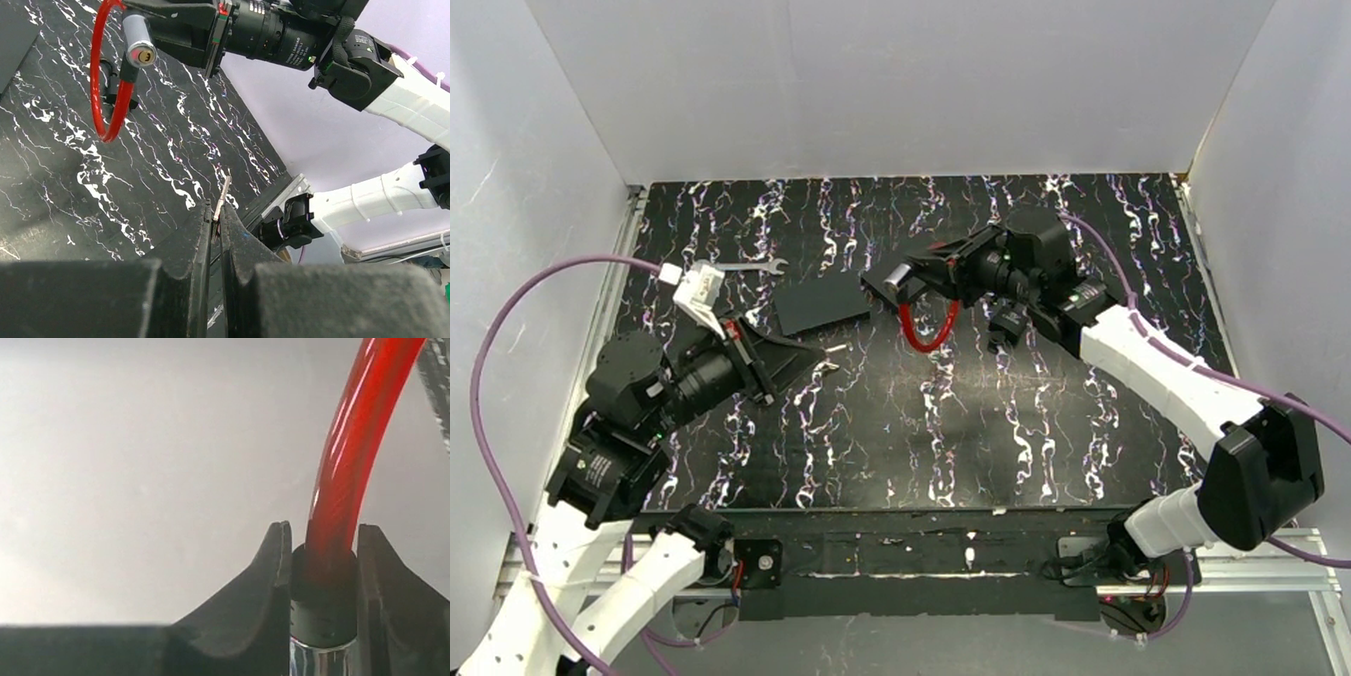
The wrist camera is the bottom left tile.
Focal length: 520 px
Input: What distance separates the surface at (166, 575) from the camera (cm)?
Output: The camera is 77.4 cm from the surface at (166, 575).
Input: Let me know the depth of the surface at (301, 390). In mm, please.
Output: Its depth is about 739 mm.
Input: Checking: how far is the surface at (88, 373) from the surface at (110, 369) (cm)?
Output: Straight line: 2.8 cm.
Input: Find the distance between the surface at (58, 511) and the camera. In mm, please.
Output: Around 763 mm.
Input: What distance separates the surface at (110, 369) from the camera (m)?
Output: Roughly 0.738 m from the viewpoint.
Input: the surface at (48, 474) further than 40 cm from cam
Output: Yes
